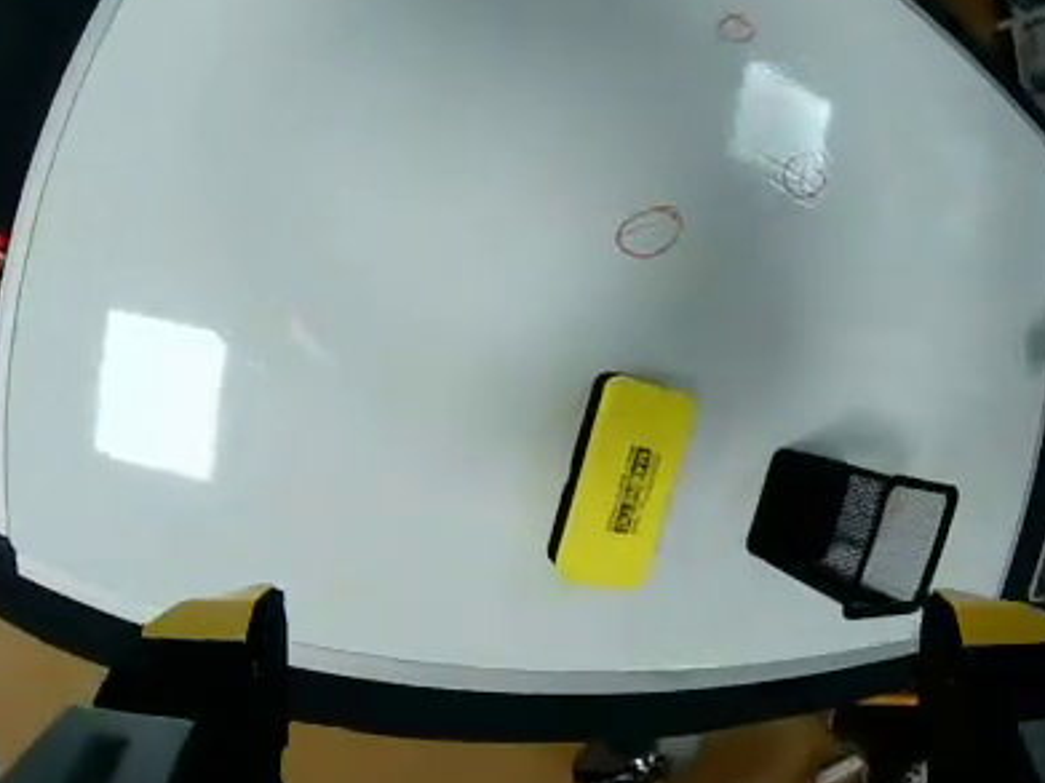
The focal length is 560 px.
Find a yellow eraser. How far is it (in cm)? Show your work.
Location: (634, 436)
Opposite edges: (593, 587), (650, 384)
Size in pixels = sqrt((650 - 593)^2 + (587 - 384)^2) = 211 px
Actual size ≈ 10.9 cm
Distance from the camera = focal length * actual size / size in pixels = 560 * 10.9 / 211 = 28.9 cm
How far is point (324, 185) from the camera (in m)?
0.24
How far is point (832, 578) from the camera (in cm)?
26.4
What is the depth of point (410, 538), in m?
0.26
